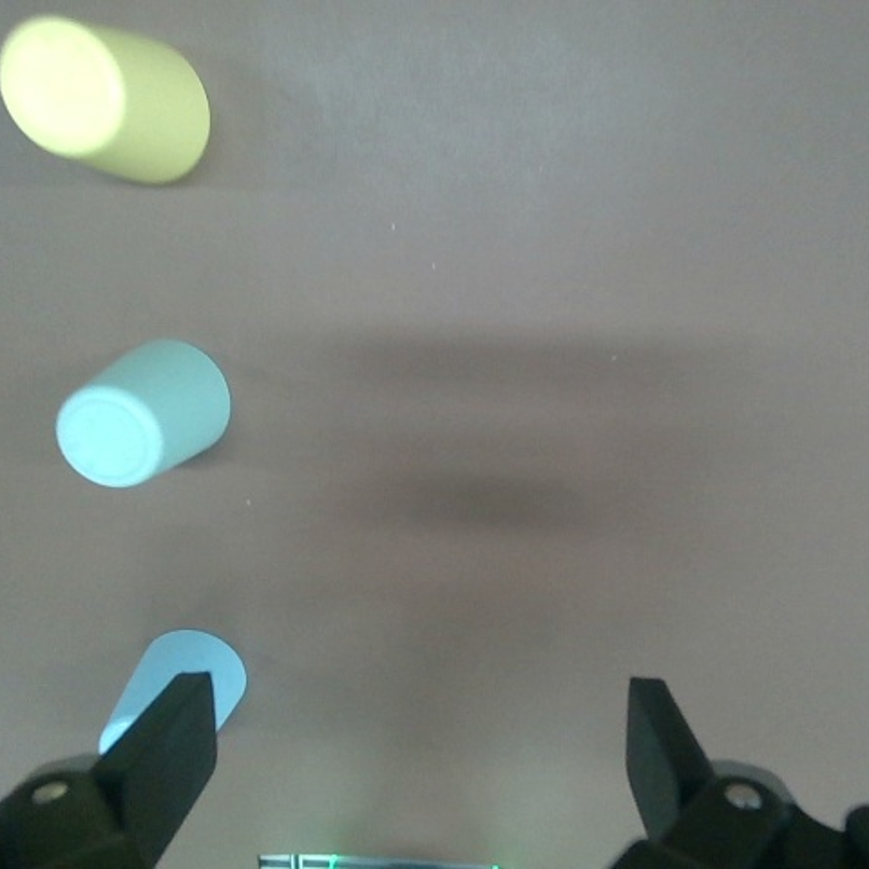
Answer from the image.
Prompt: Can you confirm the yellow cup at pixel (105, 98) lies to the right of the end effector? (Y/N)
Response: N

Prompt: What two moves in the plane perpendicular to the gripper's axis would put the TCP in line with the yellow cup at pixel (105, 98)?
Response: 0.156 m left / 0.195 m up

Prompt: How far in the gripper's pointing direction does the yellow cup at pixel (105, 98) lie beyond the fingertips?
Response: 0.178 m

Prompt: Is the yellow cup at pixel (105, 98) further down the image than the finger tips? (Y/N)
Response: N

